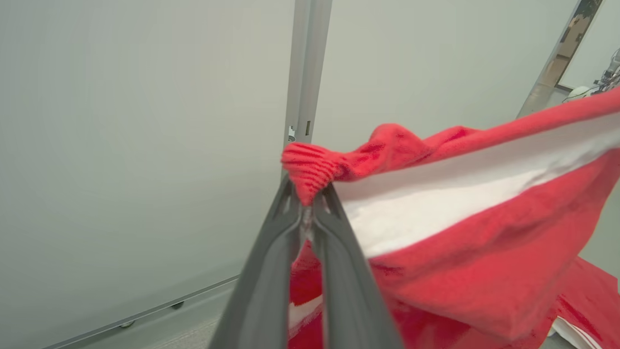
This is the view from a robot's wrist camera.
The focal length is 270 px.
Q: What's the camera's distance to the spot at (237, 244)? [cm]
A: about 66.0 centimetres
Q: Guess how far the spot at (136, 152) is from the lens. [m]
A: about 0.415 metres
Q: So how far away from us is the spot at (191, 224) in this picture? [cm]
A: about 55.4 centimetres
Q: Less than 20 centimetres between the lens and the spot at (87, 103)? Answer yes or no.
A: no
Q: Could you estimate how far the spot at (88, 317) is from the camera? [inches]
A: about 21.4 inches
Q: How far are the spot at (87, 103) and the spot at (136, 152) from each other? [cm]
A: about 9.7 centimetres
